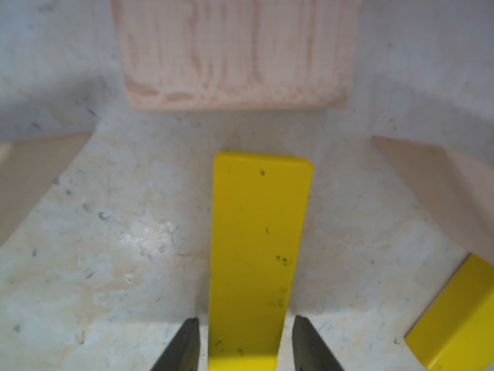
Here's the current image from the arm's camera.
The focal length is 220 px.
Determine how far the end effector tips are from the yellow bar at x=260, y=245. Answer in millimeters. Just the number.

43

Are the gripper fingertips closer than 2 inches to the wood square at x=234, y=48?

no

